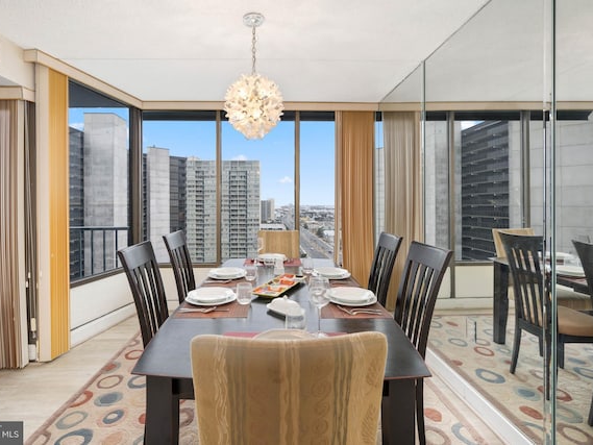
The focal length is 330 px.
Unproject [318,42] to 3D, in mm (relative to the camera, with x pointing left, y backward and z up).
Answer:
(-162, -2477, 1368)

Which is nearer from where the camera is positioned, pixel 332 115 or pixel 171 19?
pixel 171 19

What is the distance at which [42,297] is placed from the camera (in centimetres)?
262

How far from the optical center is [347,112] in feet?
13.4

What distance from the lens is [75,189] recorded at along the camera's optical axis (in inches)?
123

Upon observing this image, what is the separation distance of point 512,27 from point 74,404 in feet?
11.5

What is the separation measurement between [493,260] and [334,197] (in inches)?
90.3

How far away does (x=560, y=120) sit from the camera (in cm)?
156

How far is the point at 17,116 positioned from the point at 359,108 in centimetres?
341

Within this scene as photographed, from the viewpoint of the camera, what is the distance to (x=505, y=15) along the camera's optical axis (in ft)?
6.35

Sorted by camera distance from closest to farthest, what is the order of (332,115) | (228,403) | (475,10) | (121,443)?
(228,403)
(121,443)
(475,10)
(332,115)

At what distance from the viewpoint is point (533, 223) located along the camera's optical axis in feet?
5.64

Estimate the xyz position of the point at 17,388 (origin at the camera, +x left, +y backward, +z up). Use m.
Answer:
(2.01, -2.26, -1.19)

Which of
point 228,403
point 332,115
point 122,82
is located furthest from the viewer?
point 332,115

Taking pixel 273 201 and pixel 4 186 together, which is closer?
pixel 4 186

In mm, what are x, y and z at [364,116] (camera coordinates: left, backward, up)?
(-840, -4109, 1331)

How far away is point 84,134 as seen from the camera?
329 centimetres

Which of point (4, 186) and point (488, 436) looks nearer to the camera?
point (488, 436)

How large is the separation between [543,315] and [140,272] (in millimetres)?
2060

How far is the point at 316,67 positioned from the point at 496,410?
286 centimetres

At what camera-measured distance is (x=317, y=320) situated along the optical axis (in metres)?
1.45

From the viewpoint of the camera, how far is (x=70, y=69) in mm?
2826

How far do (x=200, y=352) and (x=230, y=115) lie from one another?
1.87m
